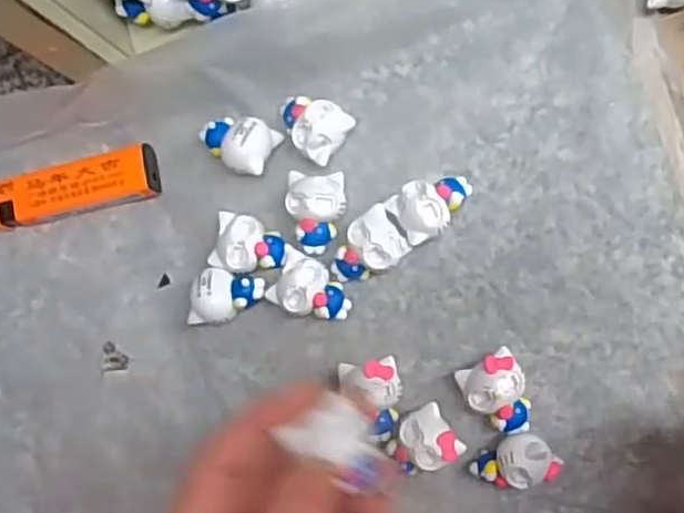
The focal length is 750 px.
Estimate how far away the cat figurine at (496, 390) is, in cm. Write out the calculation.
Opposite edges: (486, 354), (525, 429)
True span ~ 3.6 cm
Span in the image = sqrt((525 - 486)**2 + (429 - 354)**2) = 85 px
Depth = focal length * true span / span in the image = 750 * 3.6 / 85 = 31.8 cm
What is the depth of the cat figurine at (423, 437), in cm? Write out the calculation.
Opposite edges: (406, 413), (444, 468)
True span ~ 2.8 cm
Span in the image = sqrt((444 - 406)**2 + (468 - 413)**2) = 67 px
Depth = focal length * true span / span in the image = 750 * 2.8 / 67 = 31.3 cm
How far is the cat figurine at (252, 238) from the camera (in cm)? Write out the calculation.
Opposite edges: (212, 250), (286, 250)
True span ~ 3.3 cm
Span in the image = 286 - 212 = 74 px
Depth = focal length * true span / span in the image = 750 * 3.3 / 74 = 33.4 cm
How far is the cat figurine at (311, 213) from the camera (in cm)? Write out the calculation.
Opposite edges: (315, 174), (315, 255)
True span ~ 3.6 cm
Span in the image = 255 - 174 = 81 px
Depth = focal length * true span / span in the image = 750 * 3.6 / 81 = 33.3 cm
